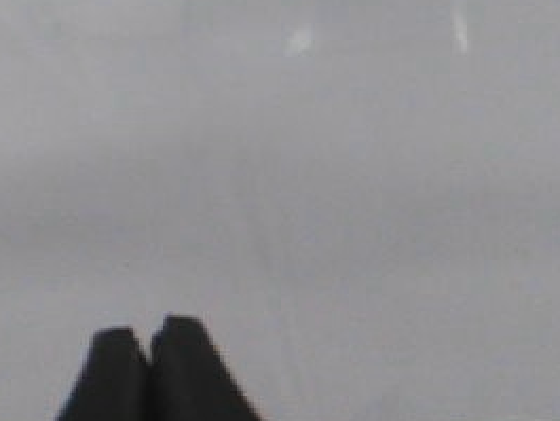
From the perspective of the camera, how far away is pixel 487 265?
30.2cm

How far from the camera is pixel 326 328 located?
0.321 metres

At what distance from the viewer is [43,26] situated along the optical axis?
23.7 centimetres

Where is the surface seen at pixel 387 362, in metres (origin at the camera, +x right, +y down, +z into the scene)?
(0.033, 0.047, 0.334)

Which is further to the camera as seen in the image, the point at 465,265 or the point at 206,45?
the point at 465,265

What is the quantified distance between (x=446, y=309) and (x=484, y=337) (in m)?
0.018

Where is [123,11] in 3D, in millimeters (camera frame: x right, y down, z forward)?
(-36, -46, 236)

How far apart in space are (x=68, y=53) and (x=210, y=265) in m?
0.082

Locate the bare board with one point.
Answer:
[146, 15]

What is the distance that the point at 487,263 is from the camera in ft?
0.988

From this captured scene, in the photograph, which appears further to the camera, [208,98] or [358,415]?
[358,415]

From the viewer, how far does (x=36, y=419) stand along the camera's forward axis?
35.9 centimetres

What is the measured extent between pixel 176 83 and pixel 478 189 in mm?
86

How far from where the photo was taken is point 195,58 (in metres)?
0.246

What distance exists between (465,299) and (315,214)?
0.184ft

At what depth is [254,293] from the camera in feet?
1.007

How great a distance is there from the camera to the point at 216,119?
0.854 feet

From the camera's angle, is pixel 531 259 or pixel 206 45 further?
pixel 531 259
